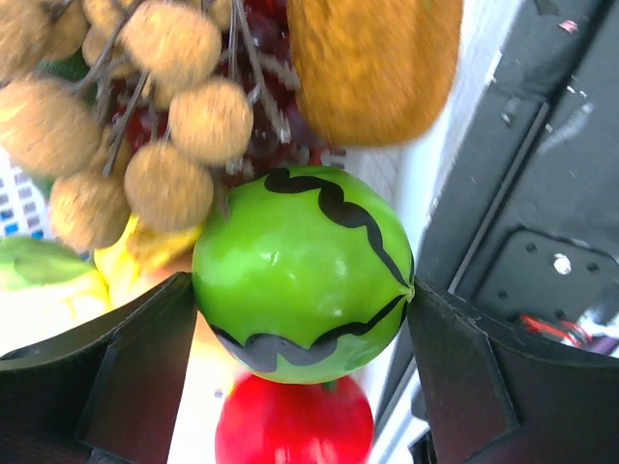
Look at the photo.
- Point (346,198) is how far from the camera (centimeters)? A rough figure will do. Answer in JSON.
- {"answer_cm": 12}
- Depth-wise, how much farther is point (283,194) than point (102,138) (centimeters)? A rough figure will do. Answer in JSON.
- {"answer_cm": 2}
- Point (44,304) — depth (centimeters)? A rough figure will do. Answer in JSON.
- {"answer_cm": 19}
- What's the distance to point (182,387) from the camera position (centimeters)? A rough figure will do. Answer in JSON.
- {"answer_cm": 13}
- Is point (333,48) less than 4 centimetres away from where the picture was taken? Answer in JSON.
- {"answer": false}
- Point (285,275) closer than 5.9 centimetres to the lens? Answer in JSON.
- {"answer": false}
